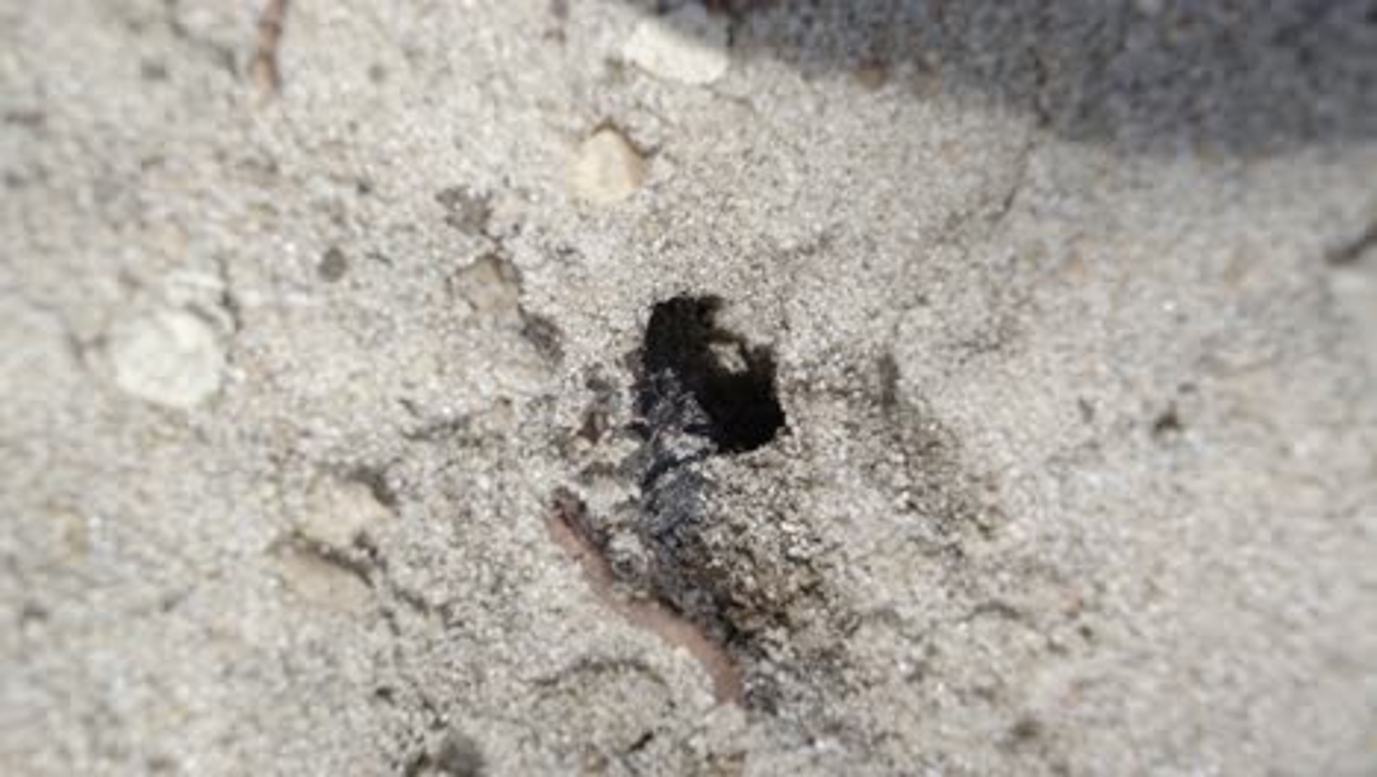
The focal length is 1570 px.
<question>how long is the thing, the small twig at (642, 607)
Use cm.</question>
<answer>1.8 centimetres</answer>
